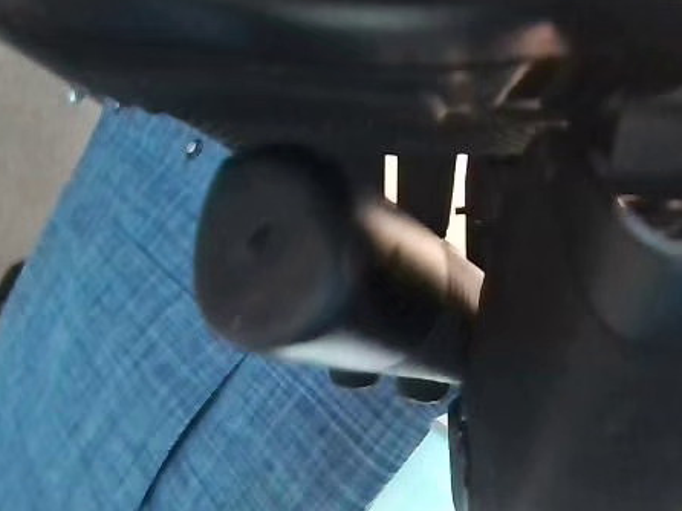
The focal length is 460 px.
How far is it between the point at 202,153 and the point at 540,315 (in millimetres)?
264

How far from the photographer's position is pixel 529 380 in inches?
2.48

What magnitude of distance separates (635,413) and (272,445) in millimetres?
201

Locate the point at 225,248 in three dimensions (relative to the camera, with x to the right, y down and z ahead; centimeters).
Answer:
(-1.6, -0.1, 6.9)

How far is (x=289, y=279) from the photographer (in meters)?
0.064

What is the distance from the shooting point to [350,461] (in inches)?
8.08

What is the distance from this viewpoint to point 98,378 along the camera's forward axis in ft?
1.051

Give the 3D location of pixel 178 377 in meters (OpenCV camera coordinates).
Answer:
(-0.094, 0.071, 0.275)

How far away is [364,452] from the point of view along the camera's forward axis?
0.667 feet

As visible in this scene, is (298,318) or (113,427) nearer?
(298,318)

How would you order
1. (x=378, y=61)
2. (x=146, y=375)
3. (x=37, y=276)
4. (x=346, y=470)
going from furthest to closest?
(x=37, y=276)
(x=146, y=375)
(x=346, y=470)
(x=378, y=61)

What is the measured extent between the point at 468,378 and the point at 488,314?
0.014 metres

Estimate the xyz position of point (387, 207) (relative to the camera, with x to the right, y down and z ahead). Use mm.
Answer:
(7, -7, 70)

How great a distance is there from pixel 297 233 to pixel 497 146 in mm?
30

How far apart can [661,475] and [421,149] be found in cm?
5.7

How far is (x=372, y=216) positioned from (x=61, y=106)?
81.3 cm

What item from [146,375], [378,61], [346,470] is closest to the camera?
[378,61]

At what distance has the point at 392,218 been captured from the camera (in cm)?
7.1

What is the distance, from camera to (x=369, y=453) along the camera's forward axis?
0.663 feet

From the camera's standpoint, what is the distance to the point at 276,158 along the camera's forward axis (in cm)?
6.7

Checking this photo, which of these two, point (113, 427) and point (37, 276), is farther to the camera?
point (37, 276)

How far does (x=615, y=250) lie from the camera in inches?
2.02

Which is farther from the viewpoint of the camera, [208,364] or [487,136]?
[208,364]
